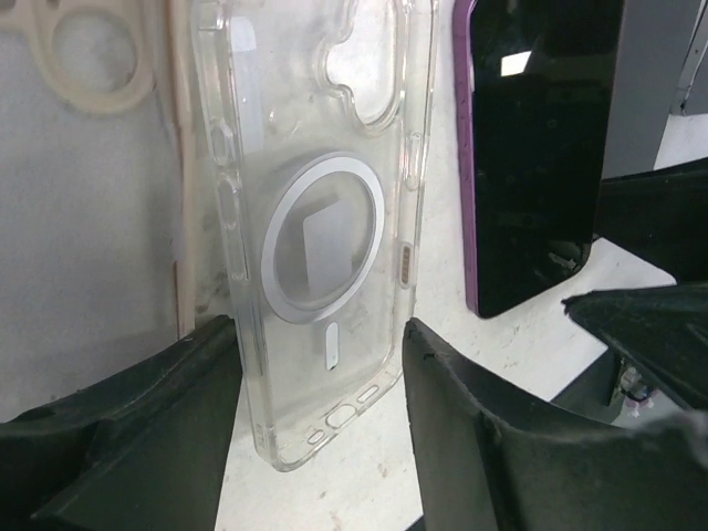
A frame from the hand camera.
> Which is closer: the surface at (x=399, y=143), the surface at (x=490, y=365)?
the surface at (x=399, y=143)
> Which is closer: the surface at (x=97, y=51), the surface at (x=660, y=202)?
the surface at (x=97, y=51)
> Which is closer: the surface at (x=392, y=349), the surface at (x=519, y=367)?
the surface at (x=392, y=349)
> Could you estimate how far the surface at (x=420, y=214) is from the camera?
18.5 centimeters
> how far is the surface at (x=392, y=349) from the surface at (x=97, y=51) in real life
15.2 centimeters
